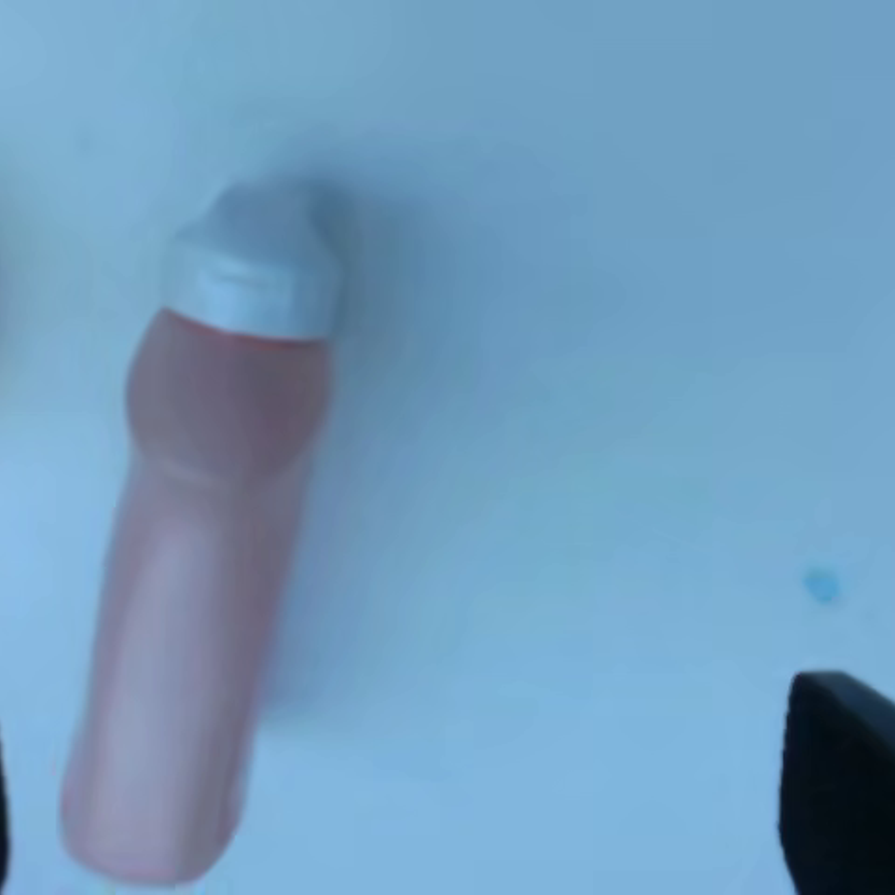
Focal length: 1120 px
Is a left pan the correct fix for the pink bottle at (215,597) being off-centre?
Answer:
Yes
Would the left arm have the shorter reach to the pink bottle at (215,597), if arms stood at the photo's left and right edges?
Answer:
Yes
